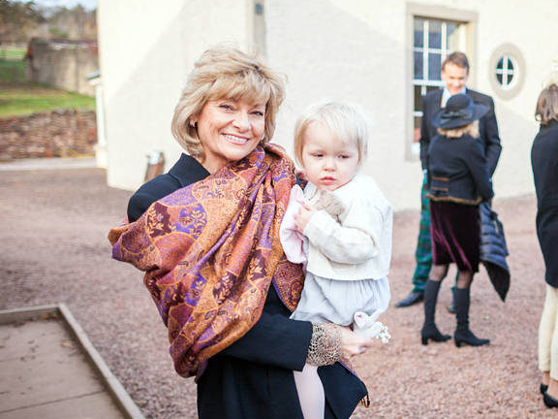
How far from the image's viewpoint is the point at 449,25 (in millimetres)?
10602

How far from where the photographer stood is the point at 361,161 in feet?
5.53

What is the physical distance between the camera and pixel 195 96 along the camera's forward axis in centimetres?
156

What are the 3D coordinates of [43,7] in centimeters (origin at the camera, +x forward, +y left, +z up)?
(3365, 1327, 1146)

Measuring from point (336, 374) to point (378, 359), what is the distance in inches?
102

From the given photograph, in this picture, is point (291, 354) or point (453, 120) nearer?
point (291, 354)

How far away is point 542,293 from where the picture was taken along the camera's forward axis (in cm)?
553

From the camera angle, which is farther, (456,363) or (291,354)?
(456,363)

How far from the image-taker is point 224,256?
1424mm

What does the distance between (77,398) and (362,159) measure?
293 centimetres

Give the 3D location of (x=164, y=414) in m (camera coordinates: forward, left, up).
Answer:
(3.52, 0.69, -1.24)

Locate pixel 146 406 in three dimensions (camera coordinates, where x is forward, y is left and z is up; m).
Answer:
(3.64, 0.82, -1.23)

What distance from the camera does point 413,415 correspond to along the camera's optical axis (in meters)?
3.29

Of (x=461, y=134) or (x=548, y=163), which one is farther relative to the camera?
(x=461, y=134)

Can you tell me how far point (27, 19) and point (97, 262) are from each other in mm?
23970

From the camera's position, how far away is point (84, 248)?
27.8ft

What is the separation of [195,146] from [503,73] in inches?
423

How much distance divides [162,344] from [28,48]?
43.1 m

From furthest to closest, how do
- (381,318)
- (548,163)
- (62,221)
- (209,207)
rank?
(62,221)
(381,318)
(548,163)
(209,207)

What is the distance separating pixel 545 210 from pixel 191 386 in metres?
2.55

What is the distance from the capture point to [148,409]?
360cm

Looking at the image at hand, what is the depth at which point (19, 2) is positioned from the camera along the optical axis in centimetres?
2492

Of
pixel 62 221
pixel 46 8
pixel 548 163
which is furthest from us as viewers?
pixel 46 8
